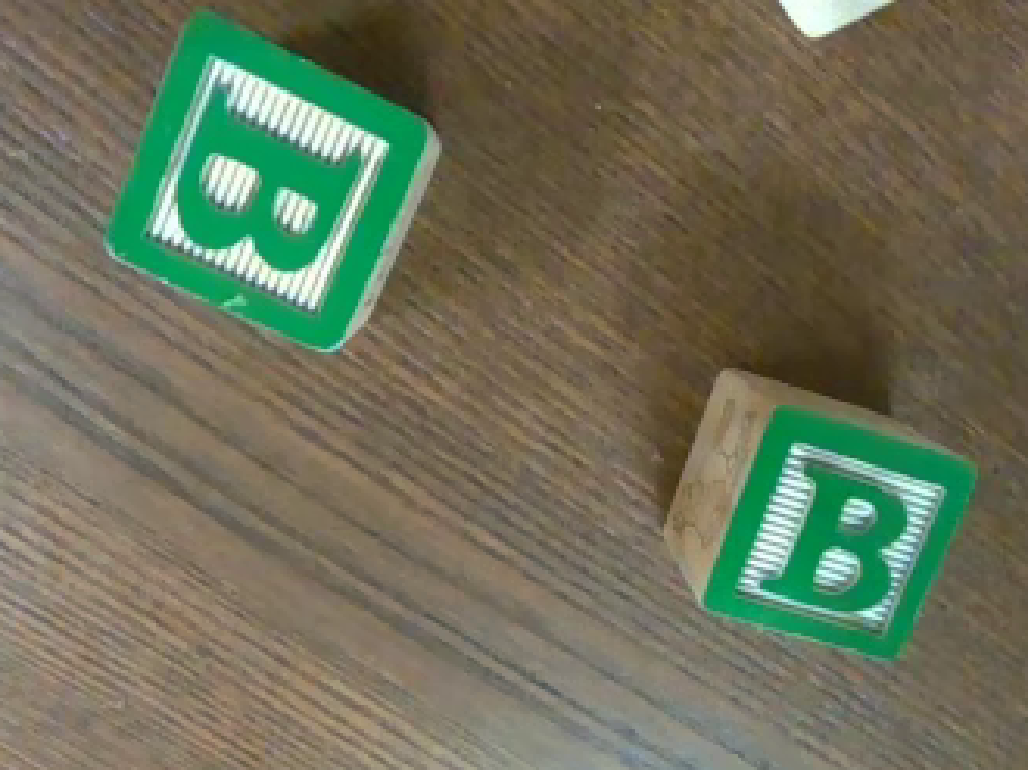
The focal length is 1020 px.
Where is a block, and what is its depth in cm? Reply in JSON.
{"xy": [285, 163], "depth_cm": 11.8}
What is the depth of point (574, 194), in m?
0.150
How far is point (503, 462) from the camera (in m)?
0.160
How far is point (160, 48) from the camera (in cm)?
14.1
